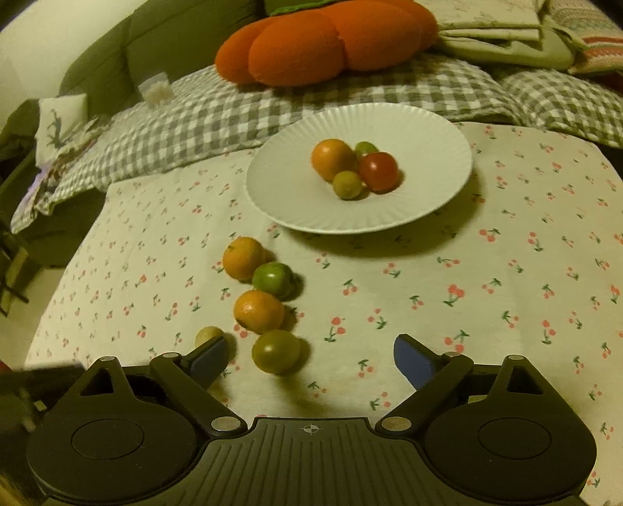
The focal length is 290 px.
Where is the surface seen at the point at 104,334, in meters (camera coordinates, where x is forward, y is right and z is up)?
(0.249, -0.225, -0.071)

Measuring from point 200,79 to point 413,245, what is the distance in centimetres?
73.0

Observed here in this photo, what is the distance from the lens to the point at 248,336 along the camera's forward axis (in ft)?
0.681

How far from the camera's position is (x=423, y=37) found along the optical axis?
28.7cm

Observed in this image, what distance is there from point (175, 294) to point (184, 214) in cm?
12.0

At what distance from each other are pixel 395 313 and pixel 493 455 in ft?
0.485

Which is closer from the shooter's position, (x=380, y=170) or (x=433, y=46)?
(x=380, y=170)

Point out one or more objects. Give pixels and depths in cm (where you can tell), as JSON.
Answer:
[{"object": "green fruit", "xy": [274, 279], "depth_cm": 20.8}, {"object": "green-brown fruit", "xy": [276, 352], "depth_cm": 17.5}, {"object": "small pale fruit", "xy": [208, 336]}, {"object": "white plate", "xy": [272, 194], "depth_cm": 25.2}]

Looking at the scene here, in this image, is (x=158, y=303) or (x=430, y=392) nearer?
(x=430, y=392)

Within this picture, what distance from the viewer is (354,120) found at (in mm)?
301

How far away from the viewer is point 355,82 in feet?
1.082

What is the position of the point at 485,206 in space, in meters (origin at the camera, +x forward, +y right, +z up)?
(0.220, 0.152, 0.055)

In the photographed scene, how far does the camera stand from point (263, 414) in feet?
0.554

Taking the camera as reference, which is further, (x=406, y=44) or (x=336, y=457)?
(x=406, y=44)

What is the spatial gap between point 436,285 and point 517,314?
6.3 cm

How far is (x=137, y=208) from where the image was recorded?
381 mm

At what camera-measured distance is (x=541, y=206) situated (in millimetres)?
203

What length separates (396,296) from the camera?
195mm
